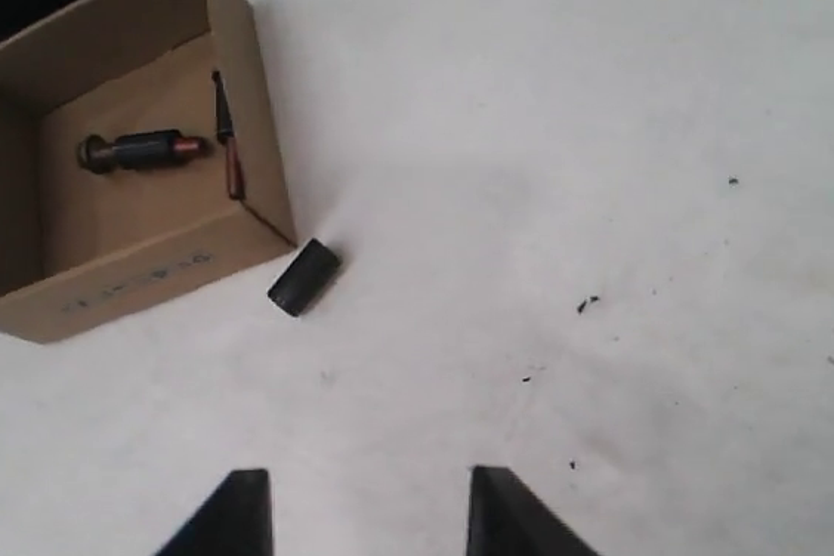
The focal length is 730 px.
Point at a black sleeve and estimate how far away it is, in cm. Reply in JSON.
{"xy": [303, 278], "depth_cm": 31.2}
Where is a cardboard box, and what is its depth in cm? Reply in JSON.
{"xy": [111, 287], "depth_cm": 32.8}
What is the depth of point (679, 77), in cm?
28.4
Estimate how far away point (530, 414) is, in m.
0.277
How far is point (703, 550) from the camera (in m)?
0.246
